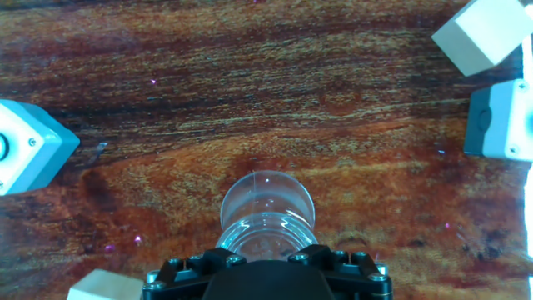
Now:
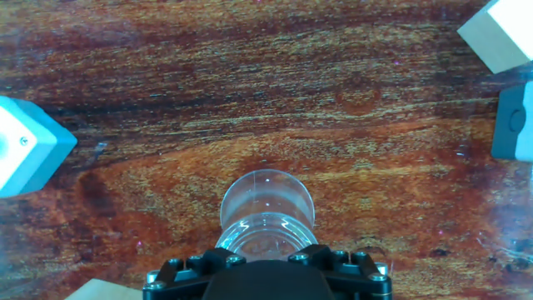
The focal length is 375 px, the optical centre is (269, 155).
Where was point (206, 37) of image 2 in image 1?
[199, 44]
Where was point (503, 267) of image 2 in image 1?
[475, 256]
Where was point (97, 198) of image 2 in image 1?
[98, 194]
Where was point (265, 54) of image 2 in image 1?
[253, 60]
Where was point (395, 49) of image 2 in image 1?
[373, 54]
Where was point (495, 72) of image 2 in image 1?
[466, 75]
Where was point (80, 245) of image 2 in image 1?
[83, 238]
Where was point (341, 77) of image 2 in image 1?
[324, 80]
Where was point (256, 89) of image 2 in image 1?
[246, 92]
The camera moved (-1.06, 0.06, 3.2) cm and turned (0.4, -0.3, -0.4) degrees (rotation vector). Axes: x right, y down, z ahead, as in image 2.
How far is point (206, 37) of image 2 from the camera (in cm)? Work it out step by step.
In image 1: (199, 44)
Lens distortion: small
With the camera's turn undone = (199, 44) rotated by (-0.4, 0.3, 0.4) degrees = (202, 46)
Shift in y = 46 - 37 = 9 px, too small to triangulate
Depth by eye: about 40.0 cm
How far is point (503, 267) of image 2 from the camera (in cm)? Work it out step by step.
In image 1: (475, 256)
Lens distortion: small
With the camera's turn undone = (475, 256) rotated by (-0.4, 0.3, 0.4) degrees = (477, 261)
Shift in x = 477 - 503 = -26 px
Pixels from centre = 477 - 269 = 208 px
Depth = (focal length * move right - pixels from centre * move ahead) / shift = (375 * (-1.06) - 208 * 3.2) / (-26) = (-397.5 - 665.6) / (-26) = -1063.1 / (-26) = 40.9 cm
